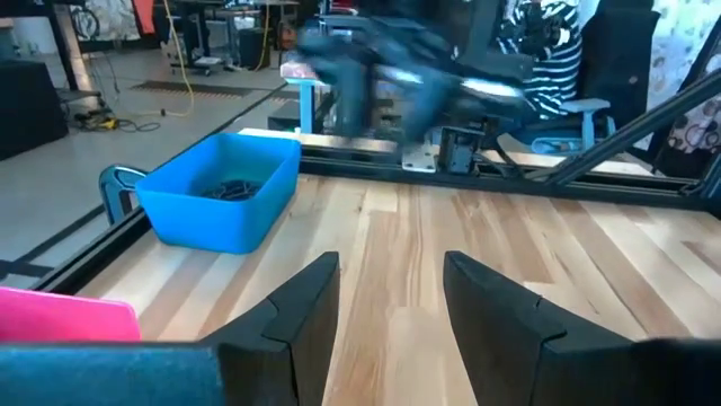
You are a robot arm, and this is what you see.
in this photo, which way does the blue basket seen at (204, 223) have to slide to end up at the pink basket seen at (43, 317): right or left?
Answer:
left
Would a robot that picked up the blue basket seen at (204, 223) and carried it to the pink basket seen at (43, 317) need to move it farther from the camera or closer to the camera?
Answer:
closer
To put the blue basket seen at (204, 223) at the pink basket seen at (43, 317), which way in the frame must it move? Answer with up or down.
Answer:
down
